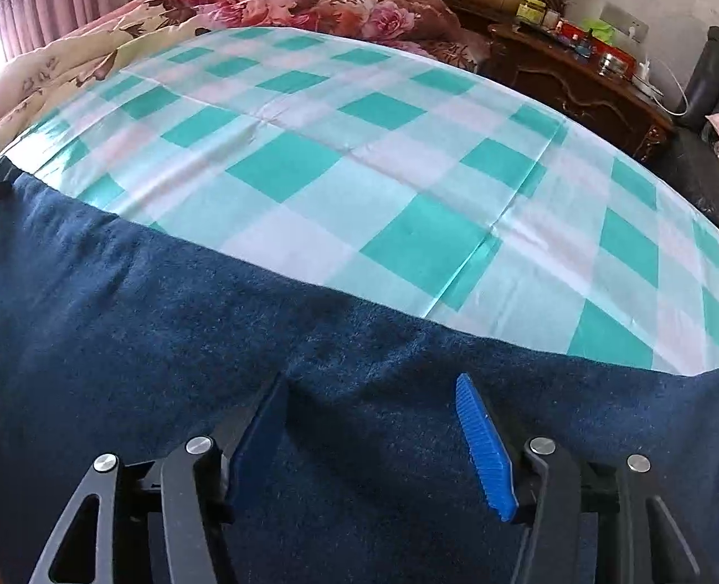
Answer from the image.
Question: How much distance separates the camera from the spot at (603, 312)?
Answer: 153mm.

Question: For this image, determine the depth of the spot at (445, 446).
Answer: 103mm.

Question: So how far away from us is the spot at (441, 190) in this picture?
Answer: 198mm.

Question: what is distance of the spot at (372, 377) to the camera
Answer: 116mm.

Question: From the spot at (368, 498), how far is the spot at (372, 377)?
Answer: 42mm.

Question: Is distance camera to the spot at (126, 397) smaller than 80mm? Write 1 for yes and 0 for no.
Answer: 0

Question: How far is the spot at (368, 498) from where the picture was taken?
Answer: 94mm.

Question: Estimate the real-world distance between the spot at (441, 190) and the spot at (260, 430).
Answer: 169mm.

